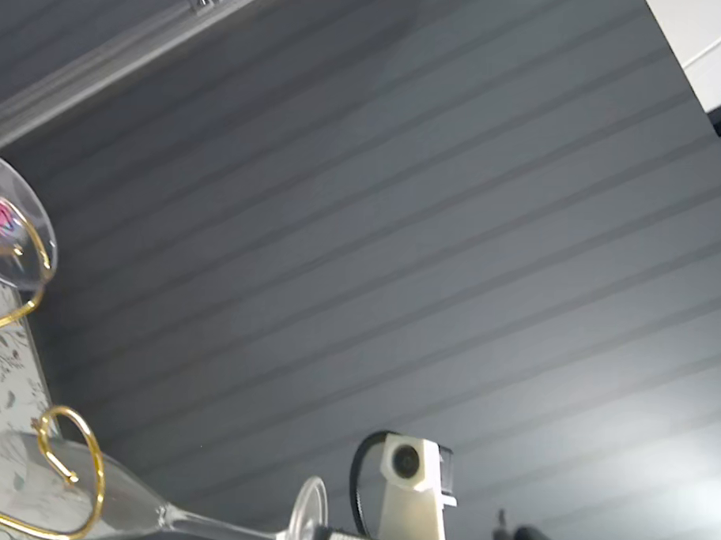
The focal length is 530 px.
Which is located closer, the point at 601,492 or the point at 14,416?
the point at 14,416

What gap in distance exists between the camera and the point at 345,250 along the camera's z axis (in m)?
0.759

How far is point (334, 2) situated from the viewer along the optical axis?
30.26 inches

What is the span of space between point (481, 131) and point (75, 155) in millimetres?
609

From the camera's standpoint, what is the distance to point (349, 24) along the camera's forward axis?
76.7 cm

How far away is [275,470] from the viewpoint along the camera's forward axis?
29.70 inches

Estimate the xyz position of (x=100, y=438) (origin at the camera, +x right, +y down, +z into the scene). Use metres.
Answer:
(-0.402, 0.246, 0.761)

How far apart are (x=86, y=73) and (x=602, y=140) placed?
734 mm

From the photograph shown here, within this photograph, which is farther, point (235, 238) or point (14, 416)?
point (235, 238)

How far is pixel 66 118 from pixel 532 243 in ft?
2.341

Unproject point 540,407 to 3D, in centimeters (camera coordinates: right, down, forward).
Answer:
(21.5, 16.2, 74.8)

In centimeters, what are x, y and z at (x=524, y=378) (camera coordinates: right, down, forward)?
(19.8, 12.9, 74.9)

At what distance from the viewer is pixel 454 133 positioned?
2.490 ft

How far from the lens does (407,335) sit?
754mm

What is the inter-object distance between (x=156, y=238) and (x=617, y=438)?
657 mm

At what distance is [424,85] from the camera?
29.99 inches

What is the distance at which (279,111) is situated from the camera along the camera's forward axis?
76.6cm

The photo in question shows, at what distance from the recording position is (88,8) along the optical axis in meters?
0.658

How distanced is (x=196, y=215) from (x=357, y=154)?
25.0cm

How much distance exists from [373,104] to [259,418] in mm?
446
